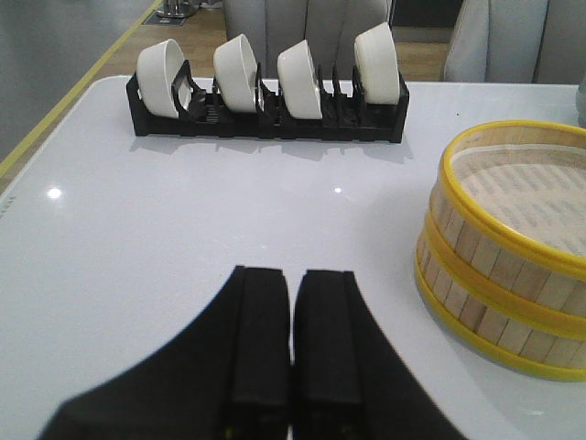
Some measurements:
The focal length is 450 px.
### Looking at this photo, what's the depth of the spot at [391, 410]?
About 71 millimetres

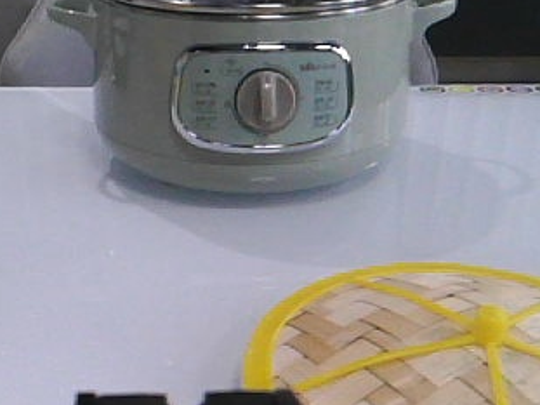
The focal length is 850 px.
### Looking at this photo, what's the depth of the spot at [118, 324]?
About 470 millimetres

